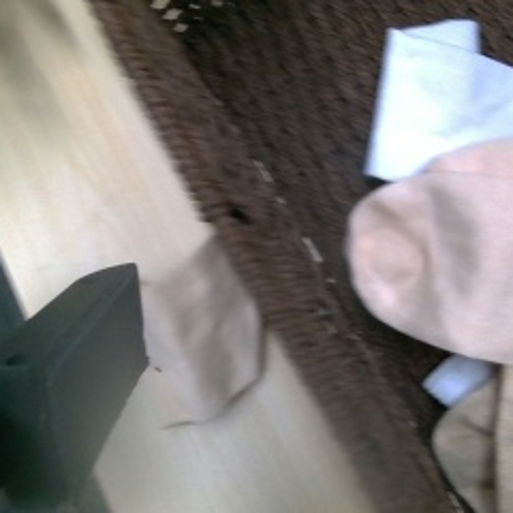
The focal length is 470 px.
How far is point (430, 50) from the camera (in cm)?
24.2
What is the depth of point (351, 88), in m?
0.26
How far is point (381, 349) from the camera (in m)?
0.24
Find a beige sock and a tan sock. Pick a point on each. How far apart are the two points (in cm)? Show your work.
Beige sock: pixel (460, 229), depth ≈ 20.6 cm
Tan sock: pixel (509, 432), depth ≈ 20.1 cm
Offset in the image plane ≈ 9.1 cm
Depth offset = 20.6 - 20.1 = 0.5 cm
Straight-line distance = sqrt(offset in the image plane^2 + depth offset^2) = sqrt(9.1^2 + 0.5^2) = 9.1 cm
